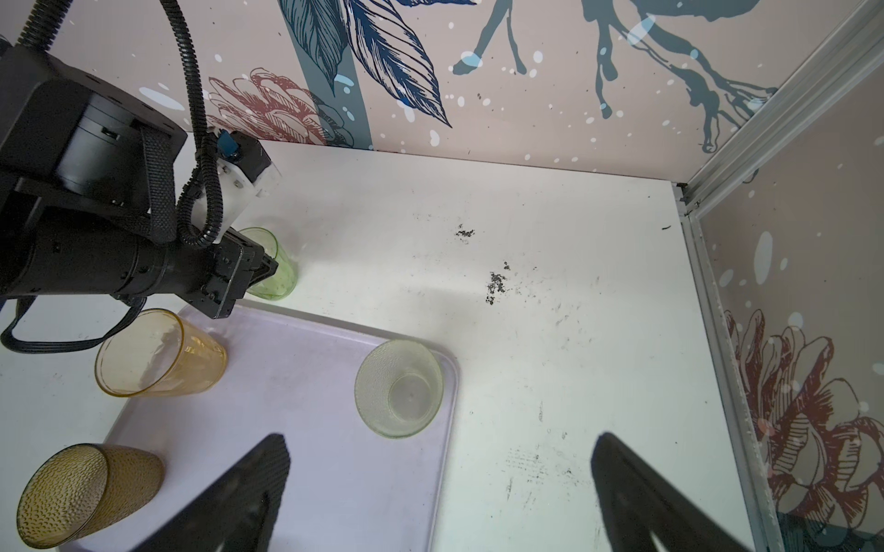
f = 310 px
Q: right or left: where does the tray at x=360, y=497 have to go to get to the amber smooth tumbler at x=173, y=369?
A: left
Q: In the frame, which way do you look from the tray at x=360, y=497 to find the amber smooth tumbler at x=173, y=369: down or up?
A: up
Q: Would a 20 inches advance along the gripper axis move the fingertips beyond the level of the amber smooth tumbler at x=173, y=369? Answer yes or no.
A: yes
